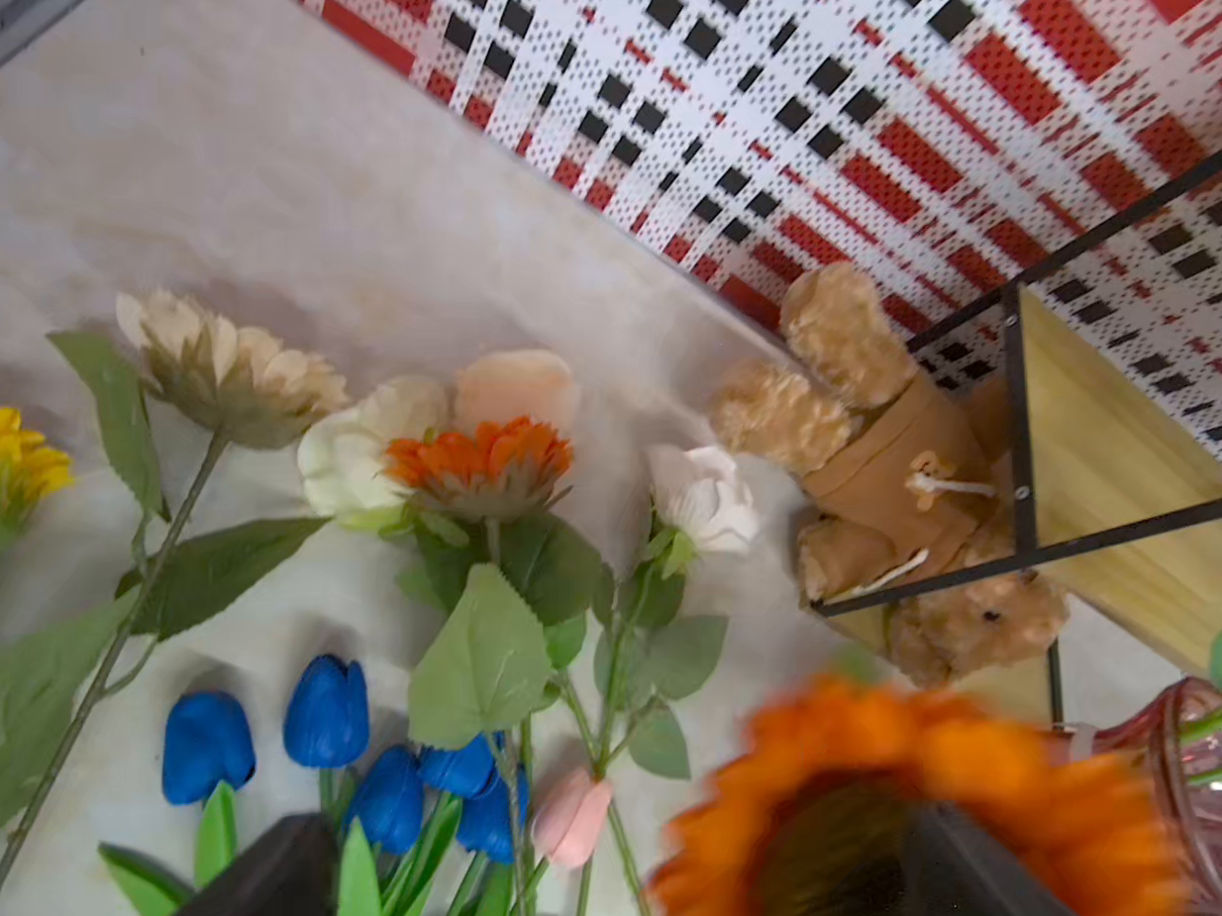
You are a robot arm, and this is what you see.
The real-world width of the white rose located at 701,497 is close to six centimetres.
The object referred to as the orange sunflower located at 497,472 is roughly eight centimetres long.
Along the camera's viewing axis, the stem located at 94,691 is twenty-six centimetres out.
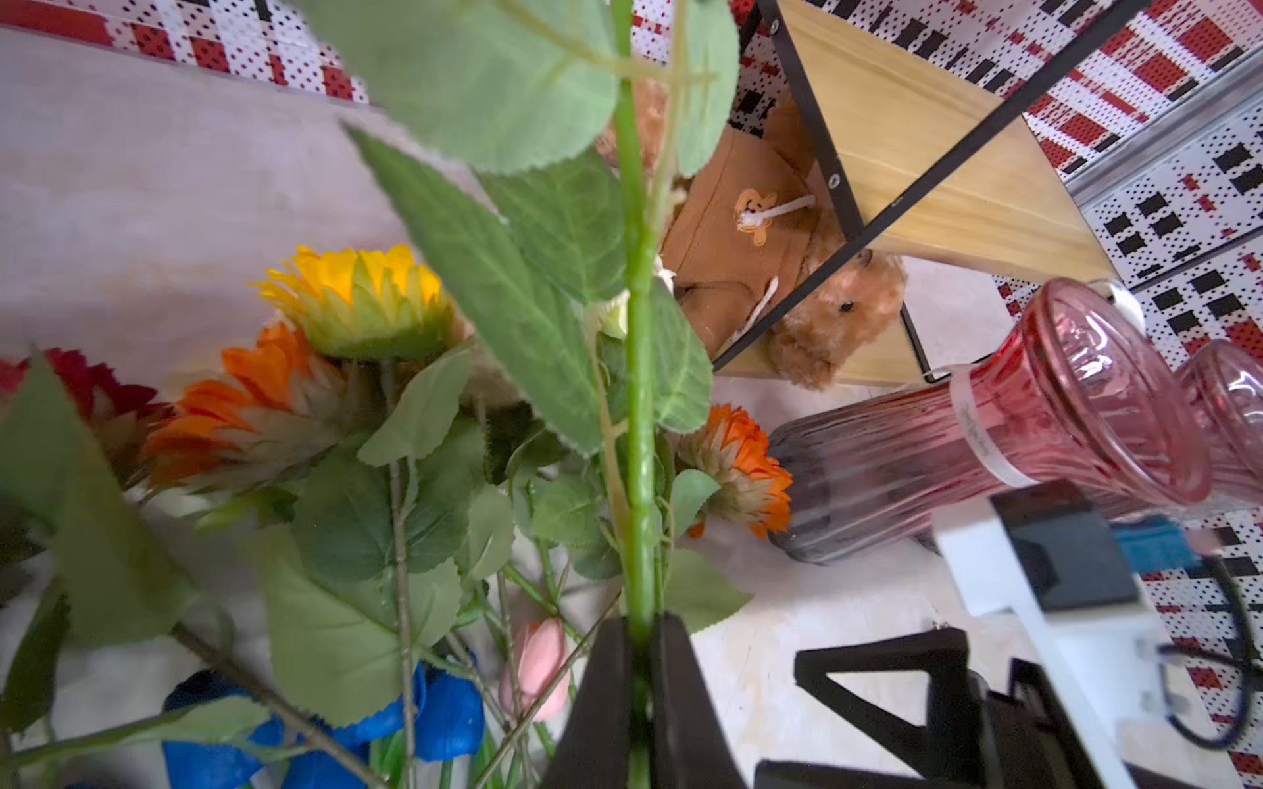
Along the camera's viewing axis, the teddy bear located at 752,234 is thirty-three centimetres out.
